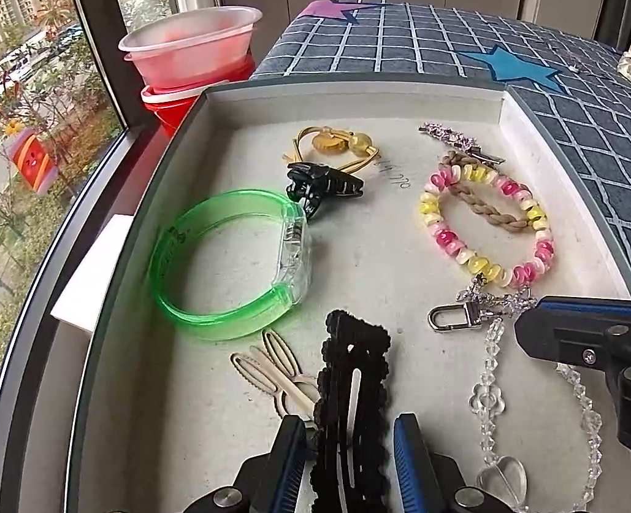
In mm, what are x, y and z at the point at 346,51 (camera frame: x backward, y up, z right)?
(-352, 215, 26)

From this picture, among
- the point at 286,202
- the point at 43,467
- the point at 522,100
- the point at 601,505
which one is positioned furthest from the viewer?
the point at 43,467

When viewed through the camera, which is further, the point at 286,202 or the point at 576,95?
the point at 576,95

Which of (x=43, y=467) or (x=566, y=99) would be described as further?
(x=43, y=467)

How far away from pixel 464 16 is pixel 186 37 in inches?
34.85

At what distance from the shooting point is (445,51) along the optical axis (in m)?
0.350

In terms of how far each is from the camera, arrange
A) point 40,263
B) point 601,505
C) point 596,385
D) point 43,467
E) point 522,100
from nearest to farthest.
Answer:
point 601,505 < point 596,385 < point 522,100 < point 43,467 < point 40,263

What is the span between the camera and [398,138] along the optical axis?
226 millimetres

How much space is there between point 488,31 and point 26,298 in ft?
3.306

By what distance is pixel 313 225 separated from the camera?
18.2cm

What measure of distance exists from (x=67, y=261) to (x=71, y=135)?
35.9cm

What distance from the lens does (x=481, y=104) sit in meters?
0.225

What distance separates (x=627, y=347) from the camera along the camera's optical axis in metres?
0.073

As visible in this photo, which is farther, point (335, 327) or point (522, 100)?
point (522, 100)

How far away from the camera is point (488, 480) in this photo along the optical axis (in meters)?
0.101

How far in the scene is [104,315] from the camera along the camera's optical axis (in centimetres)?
12.5

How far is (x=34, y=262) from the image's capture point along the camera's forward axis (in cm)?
72.1

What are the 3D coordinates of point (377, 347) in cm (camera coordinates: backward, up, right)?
(-13.2, -3.2, 2.2)

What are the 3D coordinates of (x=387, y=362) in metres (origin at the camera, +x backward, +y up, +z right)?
(-0.134, -0.039, 0.027)

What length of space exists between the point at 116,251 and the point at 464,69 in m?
0.725

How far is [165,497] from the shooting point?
4.28 inches

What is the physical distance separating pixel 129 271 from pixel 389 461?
0.408ft

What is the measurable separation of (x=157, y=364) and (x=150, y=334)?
0.014 m
